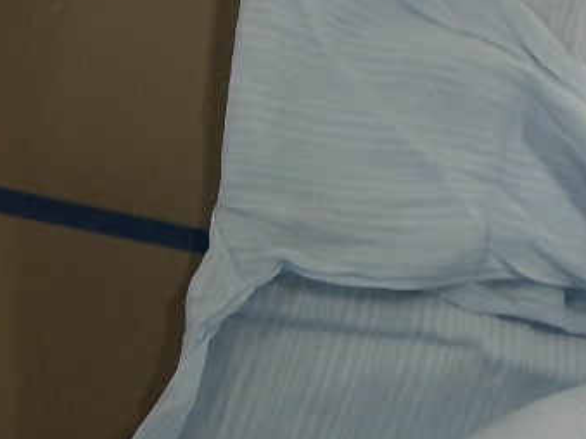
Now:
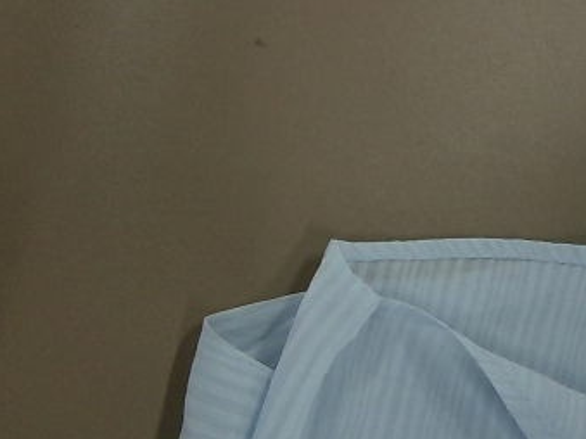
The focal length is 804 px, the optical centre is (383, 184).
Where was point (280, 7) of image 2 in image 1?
out of view
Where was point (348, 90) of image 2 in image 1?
out of view
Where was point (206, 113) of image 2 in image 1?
out of view
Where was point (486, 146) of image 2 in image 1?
out of view
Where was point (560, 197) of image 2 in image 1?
out of view
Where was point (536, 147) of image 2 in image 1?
out of view
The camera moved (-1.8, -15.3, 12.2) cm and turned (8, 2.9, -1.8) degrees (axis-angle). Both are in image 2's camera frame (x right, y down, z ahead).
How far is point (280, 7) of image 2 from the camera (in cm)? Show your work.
Match in image 1: out of view, so can't triangulate
Estimated depth ≈ 30.2 cm
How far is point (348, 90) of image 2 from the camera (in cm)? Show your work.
Match in image 1: out of view, so can't triangulate
Estimated depth ≈ 30.2 cm
